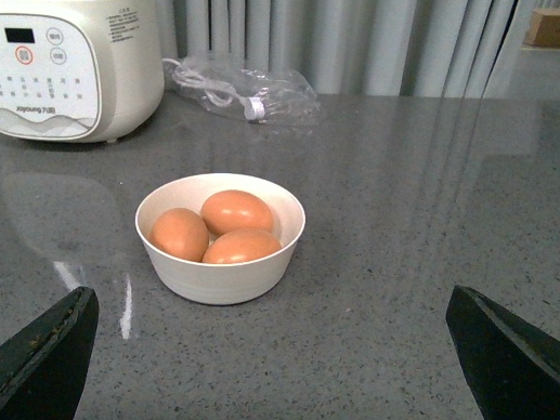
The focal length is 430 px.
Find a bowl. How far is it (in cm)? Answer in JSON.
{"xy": [212, 284], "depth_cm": 26.8}
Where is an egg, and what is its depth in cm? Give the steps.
Pixel: (179, 234)
Opposite edges: (155, 221), (207, 244)
Apparent size = sqrt((207 - 155)^2 + (244 - 221)^2) = 57 px
Actual size: about 4.2 cm
Distance from the camera = focal length * actual size / apparent size = 430 * 4.2 / 57 = 31.7 cm
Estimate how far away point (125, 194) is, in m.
0.42
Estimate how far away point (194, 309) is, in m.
0.29
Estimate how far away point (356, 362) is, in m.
0.25
